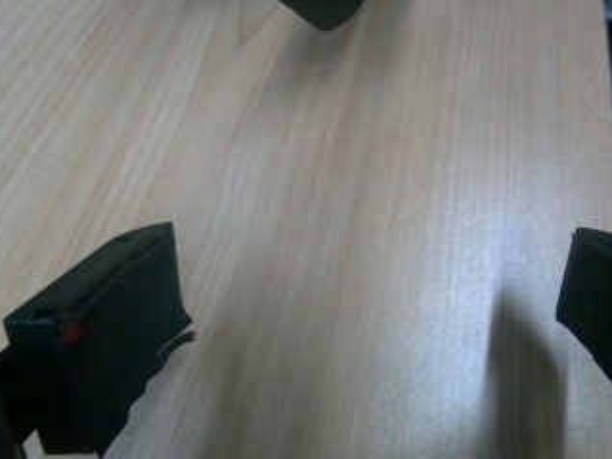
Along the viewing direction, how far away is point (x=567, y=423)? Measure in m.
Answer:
0.092 m
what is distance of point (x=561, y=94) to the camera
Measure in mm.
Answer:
132 mm
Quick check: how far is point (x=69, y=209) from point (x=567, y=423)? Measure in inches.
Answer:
5.7 in
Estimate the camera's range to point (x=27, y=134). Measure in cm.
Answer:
14.1 cm
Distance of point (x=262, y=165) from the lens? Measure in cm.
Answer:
12.8 cm
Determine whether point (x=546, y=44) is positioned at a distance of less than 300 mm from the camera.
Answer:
yes
